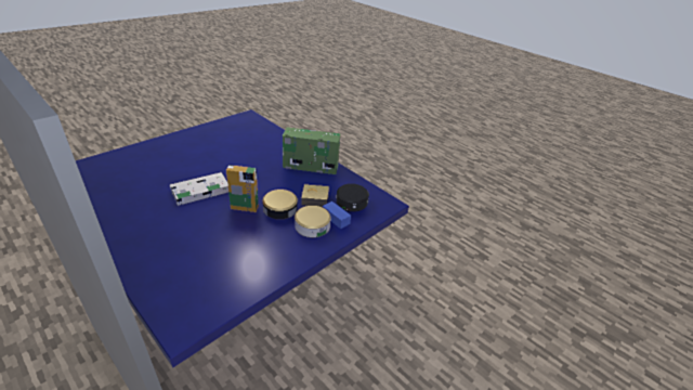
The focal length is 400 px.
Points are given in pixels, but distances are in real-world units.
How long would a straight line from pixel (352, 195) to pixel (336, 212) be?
~7.8 cm

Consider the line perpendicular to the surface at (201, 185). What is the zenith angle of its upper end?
~1°

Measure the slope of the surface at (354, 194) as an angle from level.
~0°

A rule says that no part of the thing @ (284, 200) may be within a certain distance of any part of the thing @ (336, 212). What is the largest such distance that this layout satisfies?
~6.4 cm

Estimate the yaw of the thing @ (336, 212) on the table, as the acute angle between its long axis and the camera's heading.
~46°

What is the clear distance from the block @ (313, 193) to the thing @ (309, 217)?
~3.8 cm

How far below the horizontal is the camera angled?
~36°

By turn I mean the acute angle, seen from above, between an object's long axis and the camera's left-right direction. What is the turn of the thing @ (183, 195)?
~32°

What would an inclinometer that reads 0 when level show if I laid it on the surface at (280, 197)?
~0°

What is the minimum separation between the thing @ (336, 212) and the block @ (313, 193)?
~1.5 cm

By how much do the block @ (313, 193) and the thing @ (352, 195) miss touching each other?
~2.2 cm

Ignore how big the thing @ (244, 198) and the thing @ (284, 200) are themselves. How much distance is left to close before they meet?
~1.4 cm

